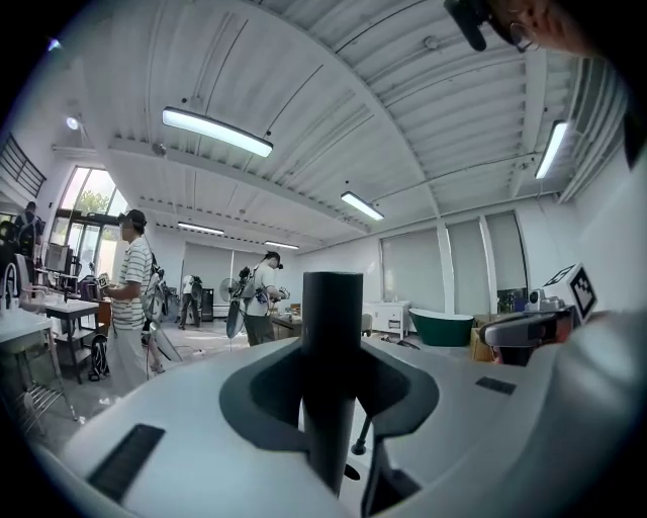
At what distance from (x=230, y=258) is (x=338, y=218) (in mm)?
3944

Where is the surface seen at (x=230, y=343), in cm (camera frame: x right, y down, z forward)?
(-190.8, 168.8, 254.6)

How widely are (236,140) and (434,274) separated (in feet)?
14.09

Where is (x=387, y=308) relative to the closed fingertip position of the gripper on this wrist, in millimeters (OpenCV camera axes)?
(1408, 1077, 3202)

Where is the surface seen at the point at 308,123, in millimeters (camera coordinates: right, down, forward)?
(-200, -1539, 1399)

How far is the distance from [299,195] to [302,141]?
3.861 feet

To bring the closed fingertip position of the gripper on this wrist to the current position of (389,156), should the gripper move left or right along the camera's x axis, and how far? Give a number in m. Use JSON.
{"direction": "right", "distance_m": 0.882}

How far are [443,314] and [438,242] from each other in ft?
5.47

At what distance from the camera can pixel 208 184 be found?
7.328 feet

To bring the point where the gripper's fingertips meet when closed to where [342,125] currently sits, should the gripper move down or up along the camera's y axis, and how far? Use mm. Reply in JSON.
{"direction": "up", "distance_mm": 1586}

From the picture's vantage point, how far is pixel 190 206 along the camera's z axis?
282.1 centimetres

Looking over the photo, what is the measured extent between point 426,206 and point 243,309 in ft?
13.03

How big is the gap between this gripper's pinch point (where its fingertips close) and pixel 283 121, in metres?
2.08

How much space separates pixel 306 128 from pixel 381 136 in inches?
35.65

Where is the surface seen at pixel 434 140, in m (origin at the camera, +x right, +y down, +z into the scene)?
(1.372, -1.521, 1.411)

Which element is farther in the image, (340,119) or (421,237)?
(421,237)

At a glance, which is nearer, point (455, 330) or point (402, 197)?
point (455, 330)

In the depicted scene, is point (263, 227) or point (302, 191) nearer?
point (302, 191)

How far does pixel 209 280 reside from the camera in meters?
4.27

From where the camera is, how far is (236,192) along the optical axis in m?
2.60

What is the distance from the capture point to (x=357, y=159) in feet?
6.35

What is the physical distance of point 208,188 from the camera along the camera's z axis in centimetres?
234.3

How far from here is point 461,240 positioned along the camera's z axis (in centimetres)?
280.8

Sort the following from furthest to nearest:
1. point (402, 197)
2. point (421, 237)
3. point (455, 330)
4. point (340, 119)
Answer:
point (421, 237) → point (402, 197) → point (455, 330) → point (340, 119)

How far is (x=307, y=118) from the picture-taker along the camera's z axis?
4.374 ft

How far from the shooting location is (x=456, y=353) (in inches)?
72.49

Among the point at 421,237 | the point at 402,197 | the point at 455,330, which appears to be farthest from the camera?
the point at 421,237
